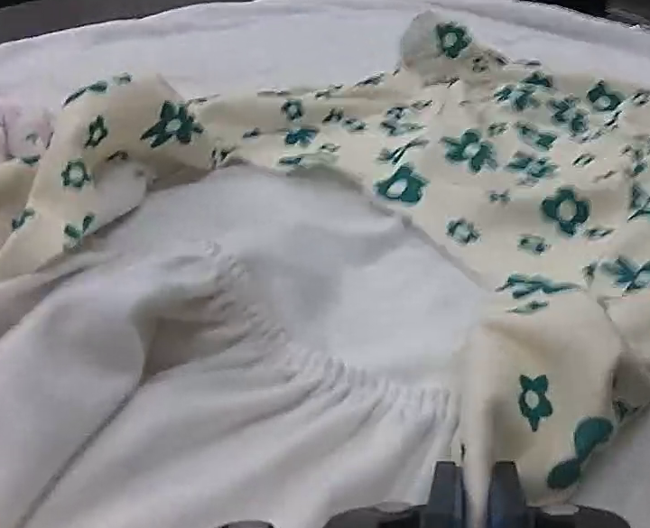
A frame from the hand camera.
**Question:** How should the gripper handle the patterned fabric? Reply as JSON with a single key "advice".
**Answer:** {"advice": "Pinch a fold of the fabric gently and lift it slowly so it doesn't snag or stretch."}

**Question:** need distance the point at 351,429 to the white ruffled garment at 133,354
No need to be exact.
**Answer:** approximately 7 centimeters

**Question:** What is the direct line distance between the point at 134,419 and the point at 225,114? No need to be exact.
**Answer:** approximately 22 centimeters

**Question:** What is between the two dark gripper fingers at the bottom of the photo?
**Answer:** A fold of the cream fabric is between the gripper fingers.

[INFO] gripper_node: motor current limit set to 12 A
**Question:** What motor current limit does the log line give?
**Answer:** 12 A

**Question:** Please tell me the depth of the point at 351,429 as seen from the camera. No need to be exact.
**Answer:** approximately 19 centimeters

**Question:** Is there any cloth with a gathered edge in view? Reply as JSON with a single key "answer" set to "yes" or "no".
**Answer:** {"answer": "yes"}

